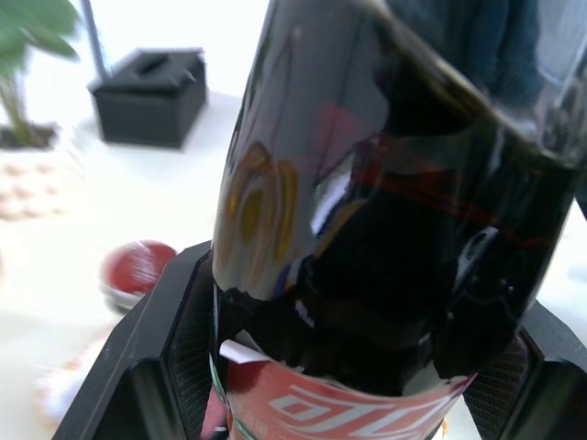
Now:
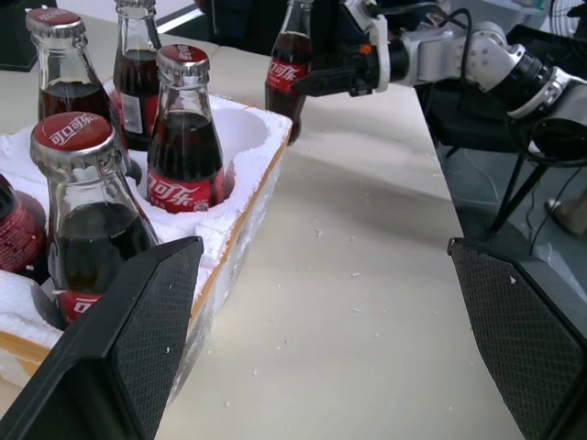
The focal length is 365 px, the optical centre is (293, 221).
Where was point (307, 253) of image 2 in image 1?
hidden
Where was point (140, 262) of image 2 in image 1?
on the gripper
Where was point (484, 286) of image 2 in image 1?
on the gripper
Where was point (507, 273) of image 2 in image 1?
on the gripper
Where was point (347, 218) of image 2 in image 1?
hidden
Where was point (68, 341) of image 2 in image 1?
on the gripper
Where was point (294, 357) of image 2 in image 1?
out of view
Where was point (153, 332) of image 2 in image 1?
on the gripper
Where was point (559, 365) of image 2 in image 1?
on the gripper
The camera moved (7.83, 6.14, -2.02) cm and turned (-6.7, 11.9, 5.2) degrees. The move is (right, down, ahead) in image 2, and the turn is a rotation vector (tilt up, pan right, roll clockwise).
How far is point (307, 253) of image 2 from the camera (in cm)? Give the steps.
Same point in image 1: hidden, so can't triangulate
Depth by eye ≈ 34.7 cm
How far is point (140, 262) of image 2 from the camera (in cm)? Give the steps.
Same point in image 1: it moves with the camera, so can't triangulate
Depth by eye ≈ 7.6 cm
